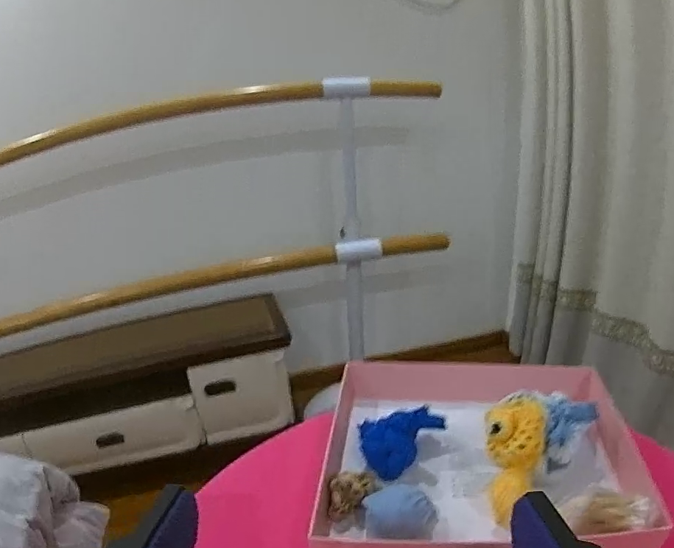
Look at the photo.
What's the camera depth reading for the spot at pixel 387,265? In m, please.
The estimated depth of the spot at pixel 387,265 from the camera is 1.57 m.

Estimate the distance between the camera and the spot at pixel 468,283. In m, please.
The distance between the lens and the spot at pixel 468,283 is 1.68 m.

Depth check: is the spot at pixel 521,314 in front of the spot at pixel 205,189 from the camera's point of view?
No.

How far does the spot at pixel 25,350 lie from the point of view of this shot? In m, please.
The estimated depth of the spot at pixel 25,350 from the camera is 1.34 m.

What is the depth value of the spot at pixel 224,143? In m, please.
From the viewpoint of this photo, the spot at pixel 224,143 is 1.28 m away.

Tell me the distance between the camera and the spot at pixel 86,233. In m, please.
The scene depth at the spot at pixel 86,233 is 1.26 m.

